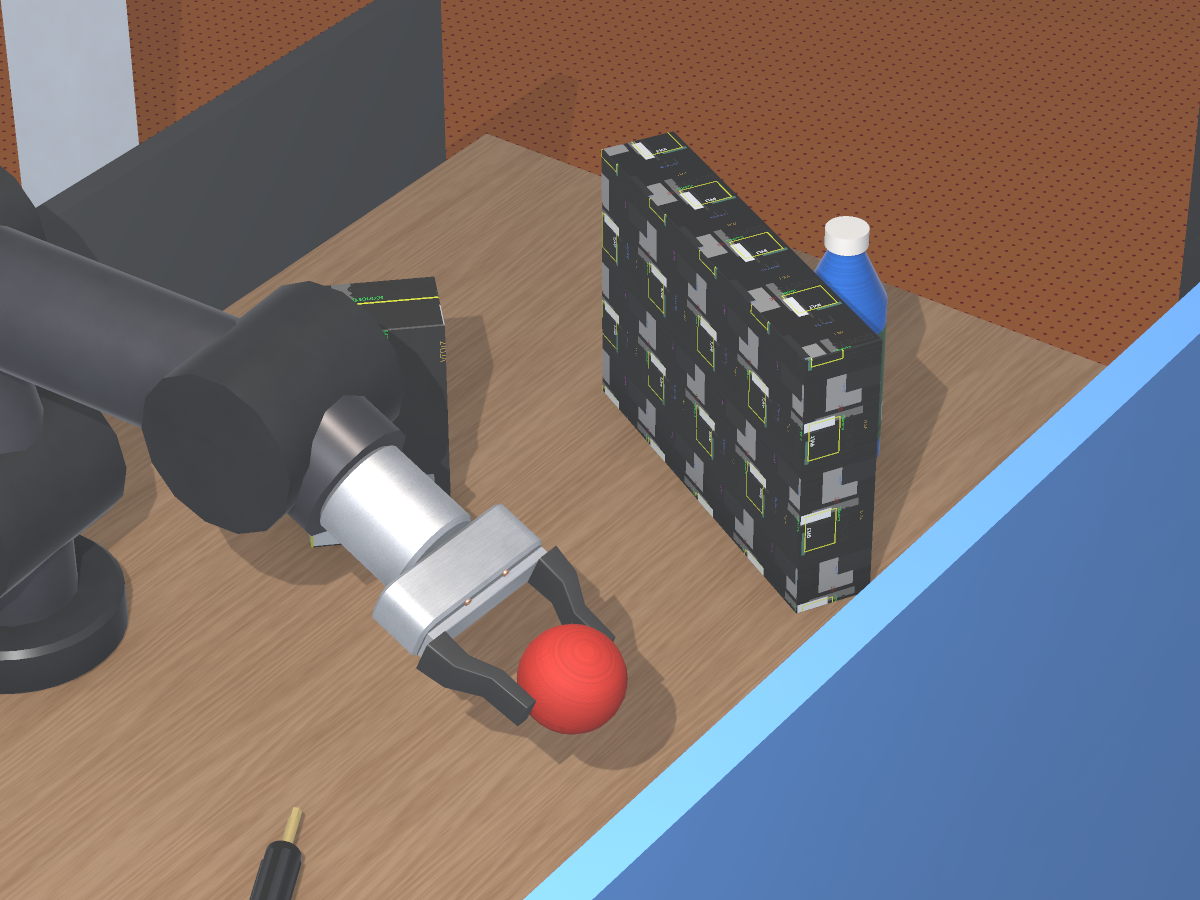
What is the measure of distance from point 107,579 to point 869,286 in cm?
54.9

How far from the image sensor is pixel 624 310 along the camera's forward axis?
250.7 cm

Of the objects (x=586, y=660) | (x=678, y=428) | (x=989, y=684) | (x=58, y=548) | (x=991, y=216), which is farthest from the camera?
(x=991, y=216)

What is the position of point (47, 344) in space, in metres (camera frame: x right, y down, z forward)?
(-0.332, -0.063, 2.155)

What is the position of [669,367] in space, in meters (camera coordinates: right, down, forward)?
(0.048, -0.057, 2.459)

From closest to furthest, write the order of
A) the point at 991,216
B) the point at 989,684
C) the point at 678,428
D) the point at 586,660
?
the point at 989,684 → the point at 586,660 → the point at 678,428 → the point at 991,216

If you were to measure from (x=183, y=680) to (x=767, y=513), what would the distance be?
0.40 metres

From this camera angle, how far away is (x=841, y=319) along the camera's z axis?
7.520 ft

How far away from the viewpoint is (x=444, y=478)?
241.6cm

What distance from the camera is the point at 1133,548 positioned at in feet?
5.26

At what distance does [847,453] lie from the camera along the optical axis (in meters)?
2.31

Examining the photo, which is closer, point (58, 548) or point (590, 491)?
point (58, 548)

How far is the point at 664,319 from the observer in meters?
2.44

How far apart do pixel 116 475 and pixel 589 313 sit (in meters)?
0.49

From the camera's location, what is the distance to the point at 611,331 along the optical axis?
253.9cm

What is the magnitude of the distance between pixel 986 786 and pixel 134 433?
1118 mm

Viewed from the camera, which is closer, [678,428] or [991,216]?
[678,428]

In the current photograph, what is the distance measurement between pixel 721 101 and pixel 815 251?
0.36 m

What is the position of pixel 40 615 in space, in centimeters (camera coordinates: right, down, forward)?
(-36.1, 10.7, 230.9)

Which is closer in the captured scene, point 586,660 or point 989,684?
point 989,684

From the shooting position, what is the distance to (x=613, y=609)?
2376mm

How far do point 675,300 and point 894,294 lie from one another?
31.9 cm

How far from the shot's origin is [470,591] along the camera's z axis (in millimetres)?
2091
